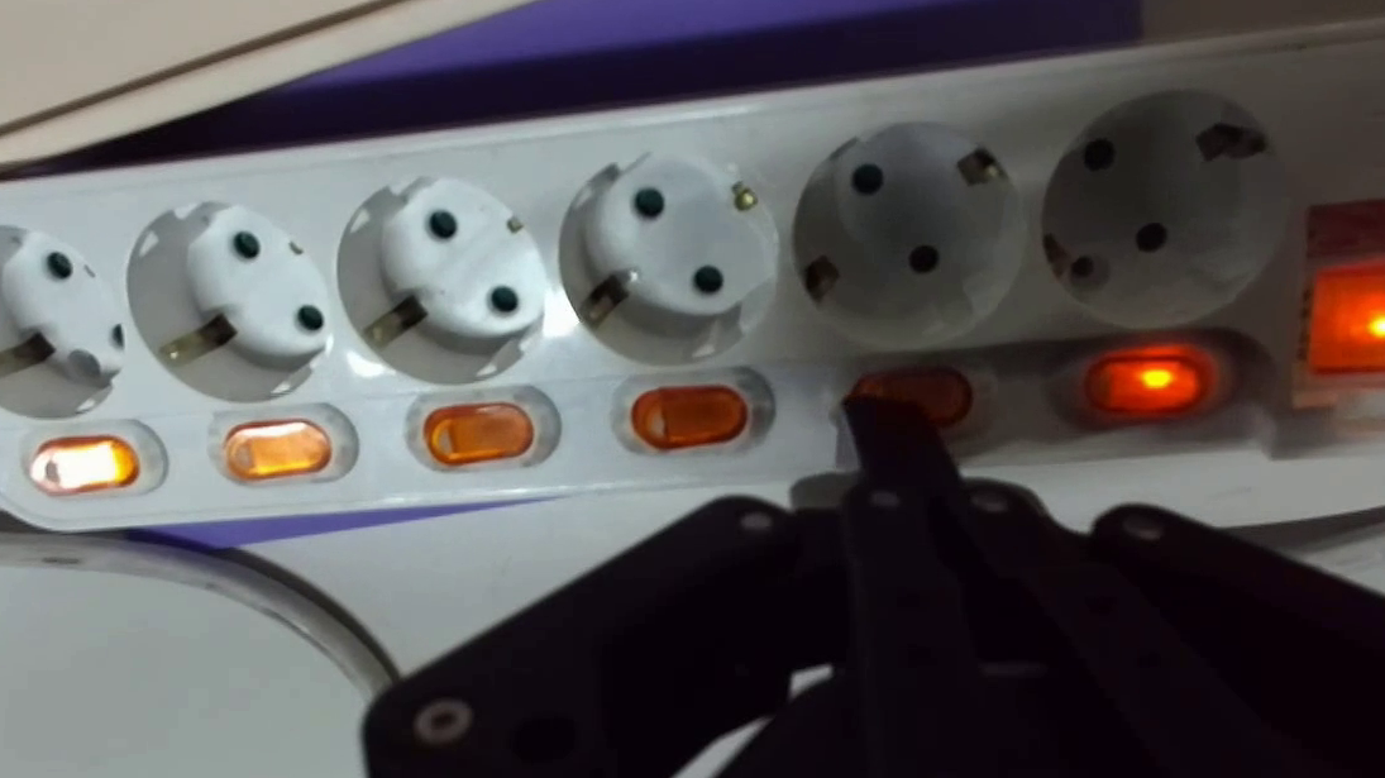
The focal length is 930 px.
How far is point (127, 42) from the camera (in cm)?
18.9
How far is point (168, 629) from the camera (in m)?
0.238
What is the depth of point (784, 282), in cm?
16.3
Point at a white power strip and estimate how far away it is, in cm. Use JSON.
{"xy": [1375, 103], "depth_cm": 14.5}
